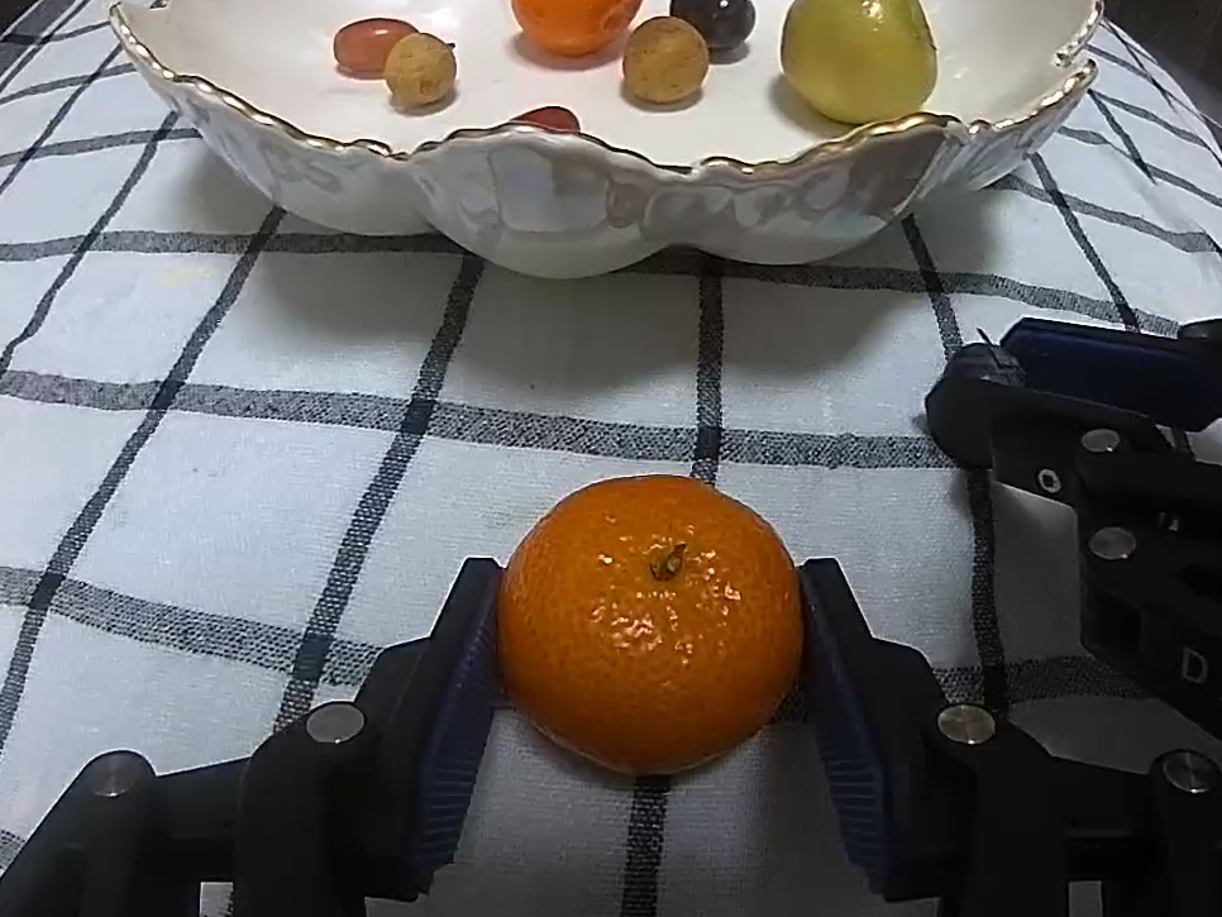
If the mandarin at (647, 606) were picked up and set down at the checked cloth at (91, 453), it would have traveled across the image to the left.
For the checked cloth at (91, 453) to get to the white scalloped bowl at (745, 172), it must be dragged across the image to the right.
The white scalloped bowl at (745, 172) is the target; the vertical direction the checked cloth at (91, 453) needs to travel in the image is up.
the depth move for the mandarin to reach the checked cloth at (91, 453), relative to the camera, is farther
Vertical direction in the photo, the mandarin to the checked cloth at (91, 453): up.
